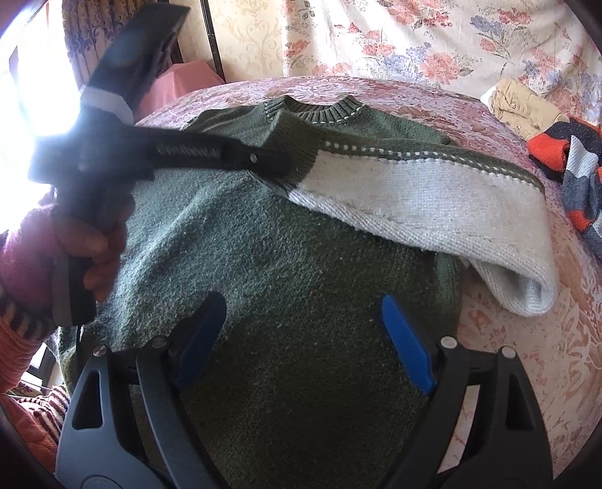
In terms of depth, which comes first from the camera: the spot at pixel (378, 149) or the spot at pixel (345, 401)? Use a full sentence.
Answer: Checking the spot at pixel (378, 149) against the spot at pixel (345, 401), the one with less depth is the spot at pixel (345, 401).
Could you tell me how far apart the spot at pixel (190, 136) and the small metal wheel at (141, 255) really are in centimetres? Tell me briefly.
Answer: I don't see a small metal wheel.
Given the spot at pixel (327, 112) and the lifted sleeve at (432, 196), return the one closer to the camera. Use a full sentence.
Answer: The spot at pixel (327, 112) and the lifted sleeve at (432, 196) differ in depth, and the closer of them is the lifted sleeve at (432, 196).
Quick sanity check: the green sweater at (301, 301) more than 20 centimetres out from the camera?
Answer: no
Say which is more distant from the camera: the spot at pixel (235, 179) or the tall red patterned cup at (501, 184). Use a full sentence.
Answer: No tall red patterned cup in view, so I can't say.
